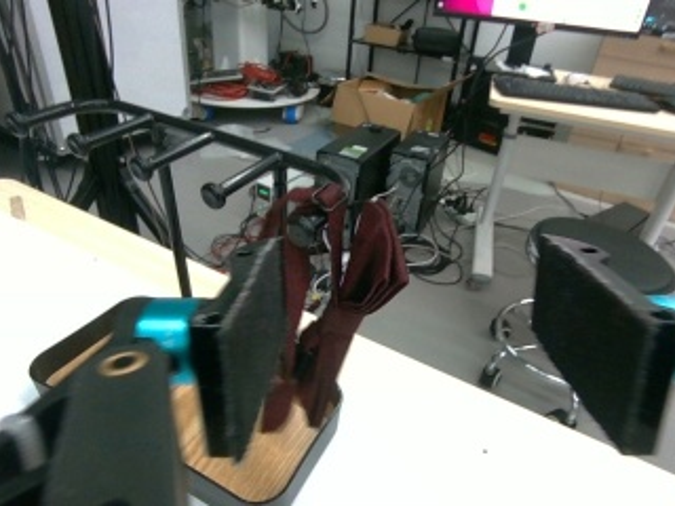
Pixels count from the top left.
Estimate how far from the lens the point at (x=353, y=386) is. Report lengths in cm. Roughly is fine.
36
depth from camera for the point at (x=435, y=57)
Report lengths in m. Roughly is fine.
2.81
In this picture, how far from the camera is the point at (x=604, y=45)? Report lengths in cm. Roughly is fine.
197
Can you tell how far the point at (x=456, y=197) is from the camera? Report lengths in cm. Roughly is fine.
203
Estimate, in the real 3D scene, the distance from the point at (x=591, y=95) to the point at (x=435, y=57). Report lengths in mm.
1760
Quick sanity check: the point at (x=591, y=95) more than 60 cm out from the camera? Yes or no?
yes
